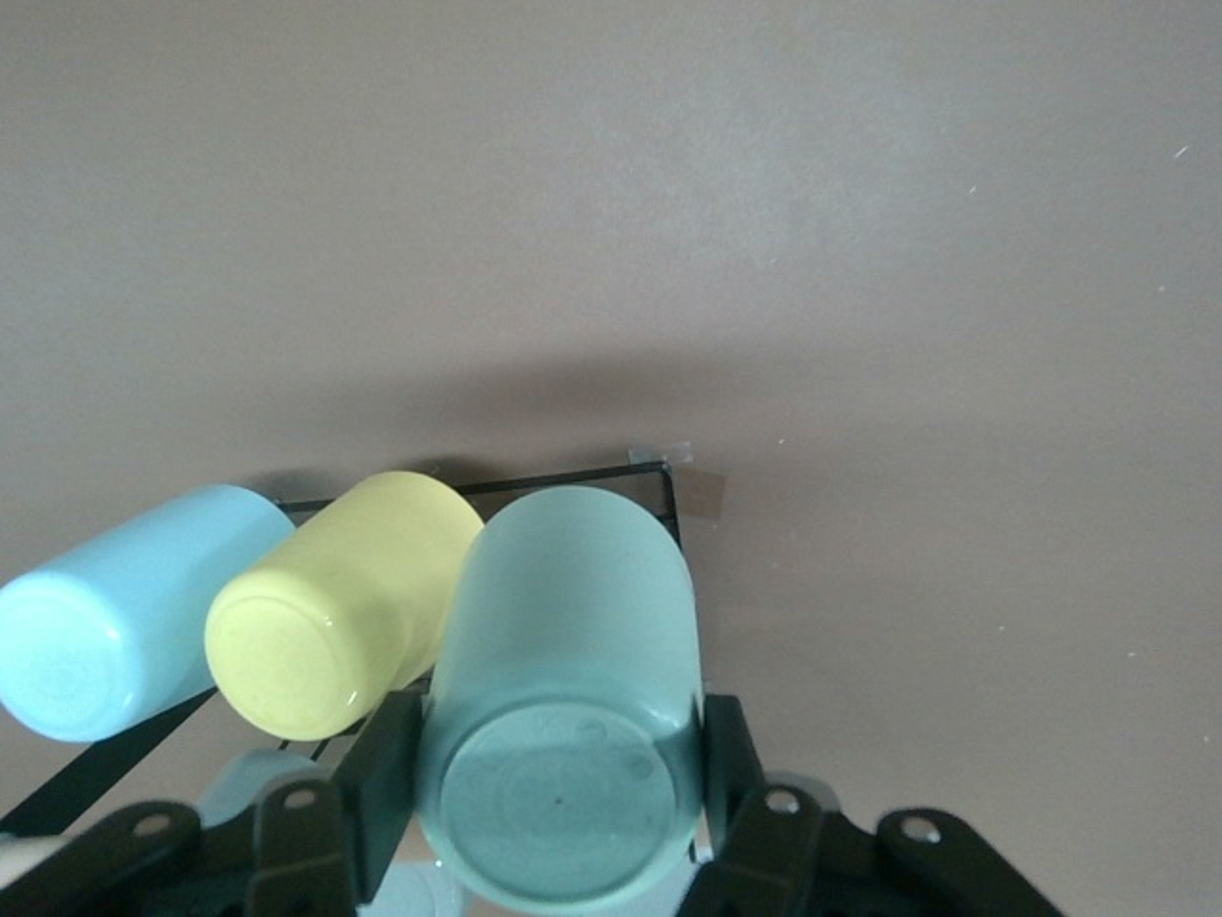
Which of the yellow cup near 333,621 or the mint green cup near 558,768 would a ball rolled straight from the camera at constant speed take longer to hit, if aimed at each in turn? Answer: the yellow cup
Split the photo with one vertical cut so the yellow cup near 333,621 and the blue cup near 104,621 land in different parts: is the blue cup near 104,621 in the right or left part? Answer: left
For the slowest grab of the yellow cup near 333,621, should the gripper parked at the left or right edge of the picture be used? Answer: right
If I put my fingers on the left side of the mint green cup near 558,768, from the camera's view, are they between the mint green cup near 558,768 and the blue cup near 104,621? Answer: yes
